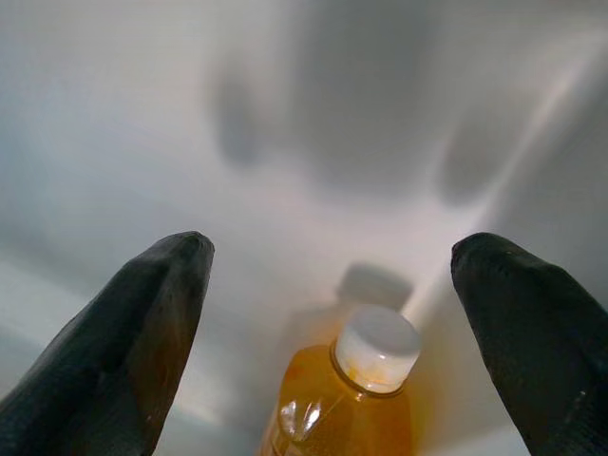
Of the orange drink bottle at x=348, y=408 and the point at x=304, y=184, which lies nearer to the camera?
the orange drink bottle at x=348, y=408
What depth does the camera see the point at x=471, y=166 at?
13.1 cm
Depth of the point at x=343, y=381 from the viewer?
13.4 cm
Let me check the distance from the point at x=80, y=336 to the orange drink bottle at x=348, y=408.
9.9 cm
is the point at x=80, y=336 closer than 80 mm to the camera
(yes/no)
yes
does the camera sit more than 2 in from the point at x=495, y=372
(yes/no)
yes
